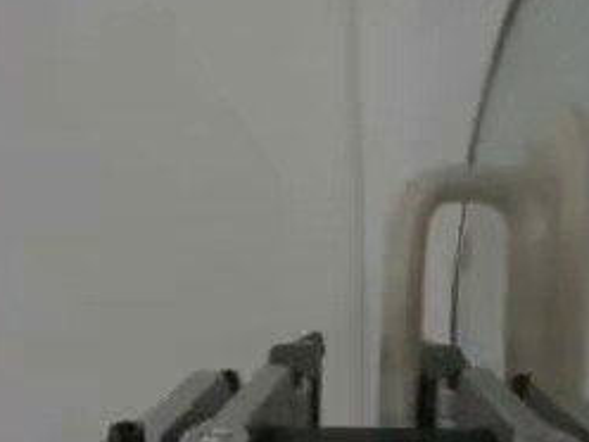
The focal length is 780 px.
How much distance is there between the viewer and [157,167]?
0.543 m

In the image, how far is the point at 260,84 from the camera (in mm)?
549

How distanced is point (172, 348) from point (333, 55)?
0.233 meters

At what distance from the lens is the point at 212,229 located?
550 millimetres

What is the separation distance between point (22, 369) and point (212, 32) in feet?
0.857

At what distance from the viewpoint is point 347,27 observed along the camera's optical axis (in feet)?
1.801

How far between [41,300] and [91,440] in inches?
3.96

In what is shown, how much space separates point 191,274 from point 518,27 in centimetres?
31.5

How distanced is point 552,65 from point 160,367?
14.25 inches

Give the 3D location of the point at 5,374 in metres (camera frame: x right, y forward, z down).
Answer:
(-0.191, 0.536, 0.100)

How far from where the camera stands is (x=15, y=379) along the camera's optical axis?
21.14 inches

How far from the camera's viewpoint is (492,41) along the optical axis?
12.88 inches

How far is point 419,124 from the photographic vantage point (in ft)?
1.391

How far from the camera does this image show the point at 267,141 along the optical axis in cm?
55.1

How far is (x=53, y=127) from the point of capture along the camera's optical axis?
0.533 m

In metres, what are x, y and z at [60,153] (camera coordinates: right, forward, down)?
(-0.157, 0.534, -0.047)

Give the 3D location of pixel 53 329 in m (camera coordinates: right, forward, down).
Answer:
(-0.161, 0.539, 0.071)

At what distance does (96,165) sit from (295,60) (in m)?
0.156
